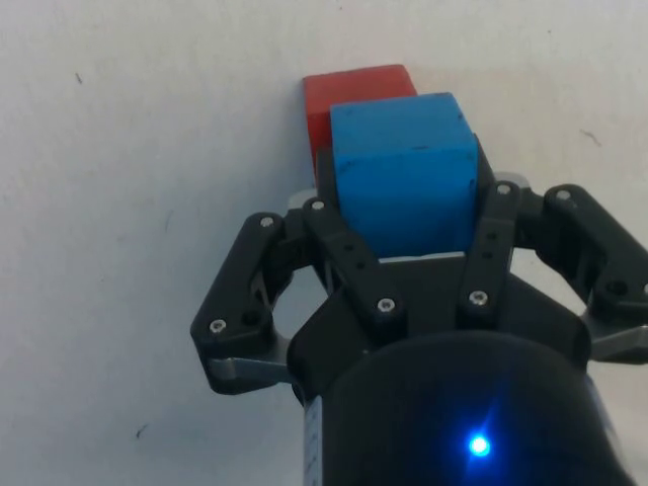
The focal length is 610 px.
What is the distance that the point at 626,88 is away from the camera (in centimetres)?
30.8

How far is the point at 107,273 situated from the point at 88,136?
0.084m

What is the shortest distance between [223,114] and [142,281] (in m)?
0.115

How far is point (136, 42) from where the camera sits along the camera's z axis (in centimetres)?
28.4

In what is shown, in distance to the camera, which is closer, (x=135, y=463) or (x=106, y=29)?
(x=106, y=29)

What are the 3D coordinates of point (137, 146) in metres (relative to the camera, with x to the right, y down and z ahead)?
(-0.095, -0.054, 0.312)

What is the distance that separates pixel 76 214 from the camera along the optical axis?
332mm

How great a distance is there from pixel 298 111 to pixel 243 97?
0.090ft

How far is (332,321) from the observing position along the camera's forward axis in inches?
5.74

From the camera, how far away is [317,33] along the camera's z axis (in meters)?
0.285

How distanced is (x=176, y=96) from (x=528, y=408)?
242mm

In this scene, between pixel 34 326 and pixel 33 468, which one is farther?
pixel 33 468

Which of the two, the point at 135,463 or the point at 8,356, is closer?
the point at 8,356

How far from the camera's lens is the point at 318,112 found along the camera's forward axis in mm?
253

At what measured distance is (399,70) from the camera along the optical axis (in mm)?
284

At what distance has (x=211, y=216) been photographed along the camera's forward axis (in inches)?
13.24

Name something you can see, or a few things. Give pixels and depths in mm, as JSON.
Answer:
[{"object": "blue cube", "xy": [405, 173], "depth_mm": 192}, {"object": "red cube", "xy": [353, 88], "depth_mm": 272}]

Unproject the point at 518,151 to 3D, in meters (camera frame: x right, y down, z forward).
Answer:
(0.101, -0.054, 0.324)
